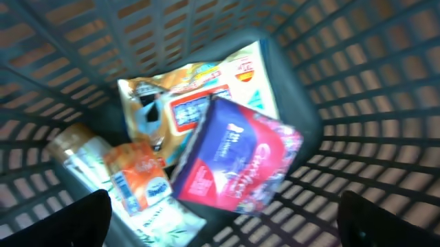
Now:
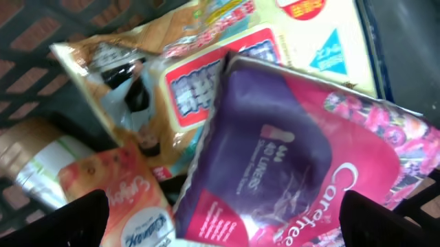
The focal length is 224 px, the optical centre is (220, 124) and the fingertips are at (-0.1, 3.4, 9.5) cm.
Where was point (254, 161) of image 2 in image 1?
[223, 141]
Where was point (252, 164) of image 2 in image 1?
[222, 143]
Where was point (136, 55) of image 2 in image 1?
[159, 89]
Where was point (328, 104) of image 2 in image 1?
[255, 117]
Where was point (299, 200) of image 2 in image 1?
[243, 161]
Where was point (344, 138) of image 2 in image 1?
[261, 132]
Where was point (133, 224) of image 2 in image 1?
[151, 184]
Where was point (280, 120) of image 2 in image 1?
[236, 123]
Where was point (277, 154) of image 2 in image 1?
[234, 138]
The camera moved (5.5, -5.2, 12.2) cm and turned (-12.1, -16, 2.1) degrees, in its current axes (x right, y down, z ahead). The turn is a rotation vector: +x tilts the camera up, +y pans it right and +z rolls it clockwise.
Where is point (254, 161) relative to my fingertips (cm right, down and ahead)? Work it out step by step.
Match in image 1: (223, 141)
Lens distortion: small
With the camera's turn undone = (223, 141) rotated by (12.1, 16, -2.1) degrees = (288, 92)
Shift in y = 92 - 161 = -69 px
Pixels from centre = 92 - 124 = -32 px
Depth = (focal length × move down - pixels from centre × move ahead) / shift = (224 × (-5.2) - (-32) × 12.2) / (-69) = (-1164.8 - (-390.4)) / (-69) = -774.4 / (-69) = 11.2 cm
Right of the camera = (x - centre x) × depth / focal length = (254 - 220) × 11.2 / 224 = 1.7 cm
Down from the camera = (y - centre y) × depth / focal length = (161 - 124) × 11.2 / 224 = 1.8 cm
Offset = (right, down, depth) - fingertips = (1.7, 1.8, 11.2) - (-0.1, 3.4, 9.5) = (1.8, -1.6, 1.7) cm
Between the fingers? no
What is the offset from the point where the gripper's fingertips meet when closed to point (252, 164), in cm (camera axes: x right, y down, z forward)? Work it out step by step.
Match in image 1: (222, 143)
Lens distortion: small
With the camera's turn undone = (222, 143) rotated by (12.1, 16, -2.1) degrees = (287, 94)
Shift in y = 94 - 164 = -70 px
Pixels from centre = 94 - 124 = -30 px
Depth = (focal length × move down - pixels from centre × move ahead) / shift = (224 × (-5.2) - (-30) × 12.2) / (-70) = (-1164.8 - (-366)) / (-70) = -798.8 / (-70) = 11.4 cm
Right of the camera = (x - centre x) × depth / focal length = (252 - 220) × 11.4 / 224 = 1.6 cm
Down from the camera = (y - centre y) × depth / focal length = (164 - 124) × 11.4 / 224 = 2.0 cm
Offset = (right, down, depth) - fingertips = (1.6, 2.0, 11.4) - (-0.1, 3.4, 9.5) = (1.7, -1.4, 1.9) cm
Between the fingers? no
